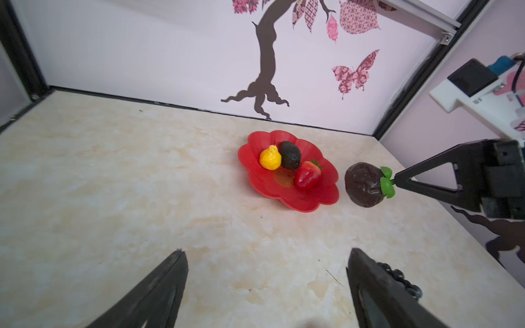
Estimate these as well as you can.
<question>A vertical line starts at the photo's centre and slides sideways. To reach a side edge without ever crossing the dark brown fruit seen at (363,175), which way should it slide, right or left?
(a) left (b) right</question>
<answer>a</answer>
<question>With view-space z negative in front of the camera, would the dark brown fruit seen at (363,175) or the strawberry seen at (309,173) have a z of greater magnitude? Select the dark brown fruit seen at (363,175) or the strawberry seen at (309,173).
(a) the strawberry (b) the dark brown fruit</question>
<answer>a</answer>
